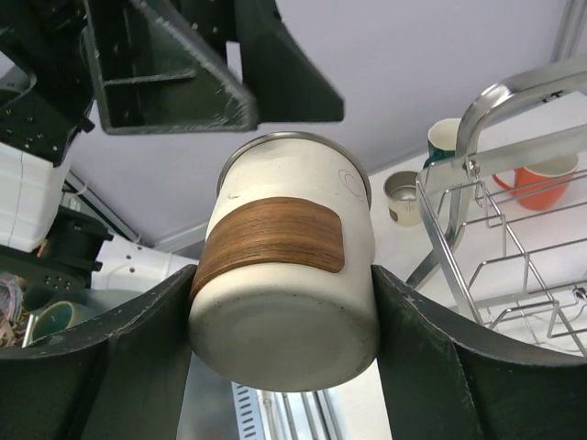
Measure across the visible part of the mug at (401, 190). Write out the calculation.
True size ≈ 10.0 cm
Edges: (399, 172), (405, 225)
Apparent size = √((405 - 399)² + (225 - 172)²) = 53 px
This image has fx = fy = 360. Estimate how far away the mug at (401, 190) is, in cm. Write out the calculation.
Distance = focal length × true size / apparent size = 360 × 10.0 / 53 = 67.9 cm
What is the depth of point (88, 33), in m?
0.16
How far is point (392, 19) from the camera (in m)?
0.62
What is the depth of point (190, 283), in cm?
12.9
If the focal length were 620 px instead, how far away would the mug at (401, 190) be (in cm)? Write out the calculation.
Distance = focal length × true size / apparent size = 620 × 10.0 / 53 = 117.0 cm
